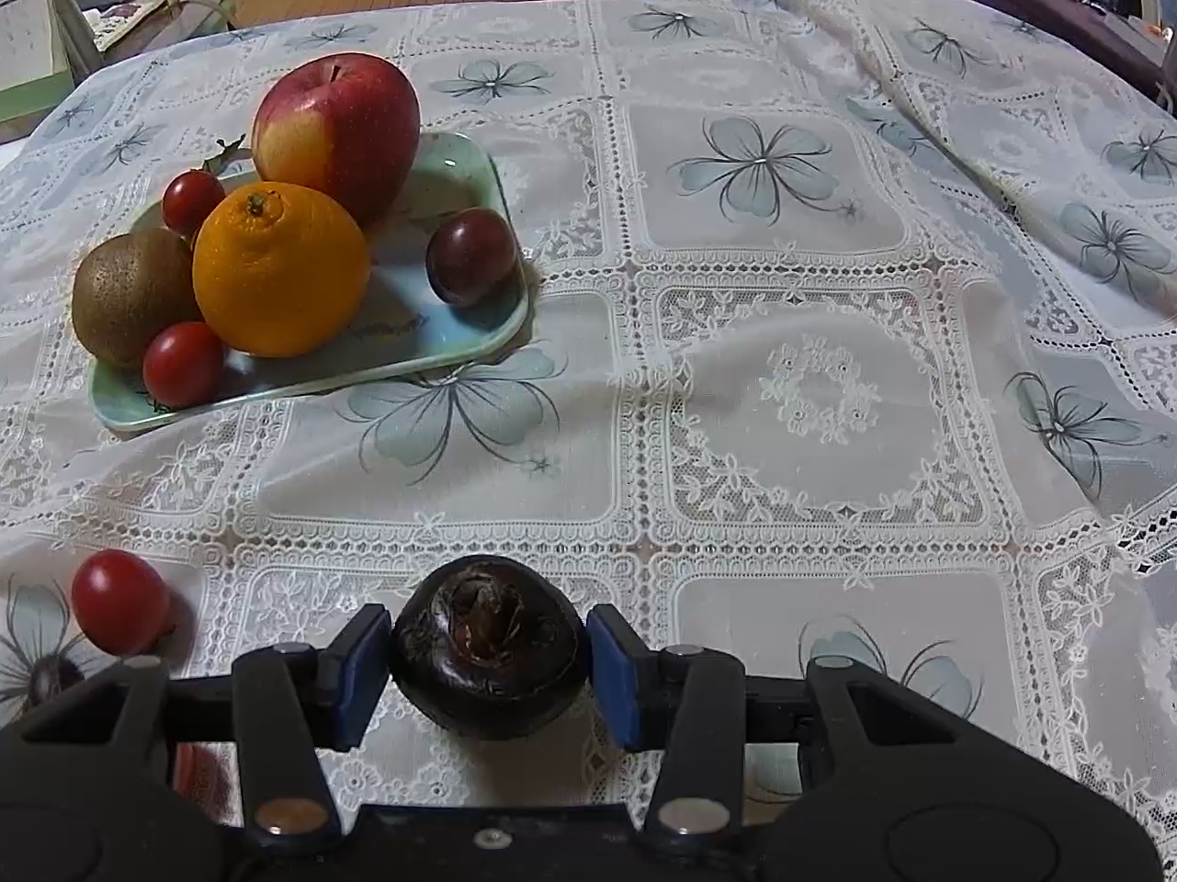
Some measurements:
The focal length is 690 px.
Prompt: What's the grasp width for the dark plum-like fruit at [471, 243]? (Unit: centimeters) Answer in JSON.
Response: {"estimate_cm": 3.8}

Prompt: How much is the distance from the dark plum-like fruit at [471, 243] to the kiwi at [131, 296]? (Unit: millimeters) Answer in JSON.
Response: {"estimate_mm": 138}

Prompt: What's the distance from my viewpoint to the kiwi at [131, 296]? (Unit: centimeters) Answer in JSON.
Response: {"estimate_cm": 24.3}

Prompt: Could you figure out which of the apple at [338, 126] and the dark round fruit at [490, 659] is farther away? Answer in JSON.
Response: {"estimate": "apple"}

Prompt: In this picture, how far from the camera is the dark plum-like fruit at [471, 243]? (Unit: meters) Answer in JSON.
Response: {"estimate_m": 0.251}

